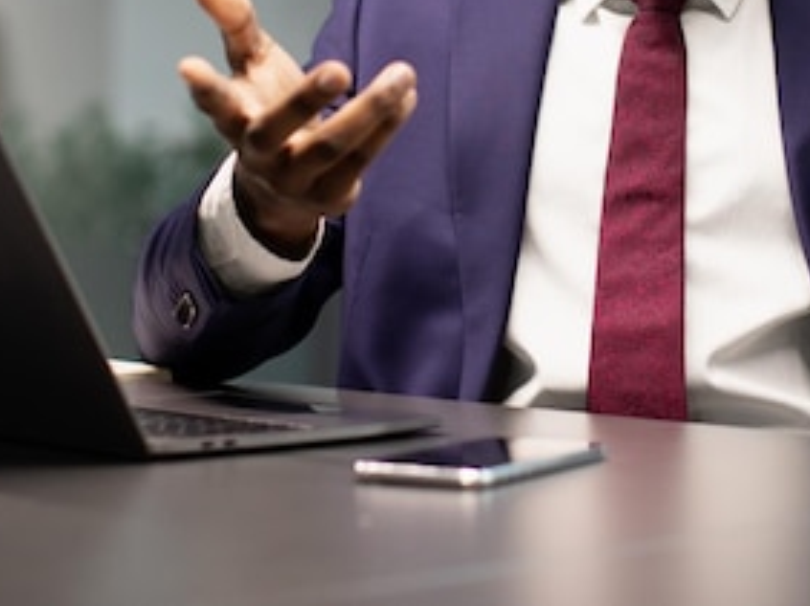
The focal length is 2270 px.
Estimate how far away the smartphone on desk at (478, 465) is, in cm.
124.7
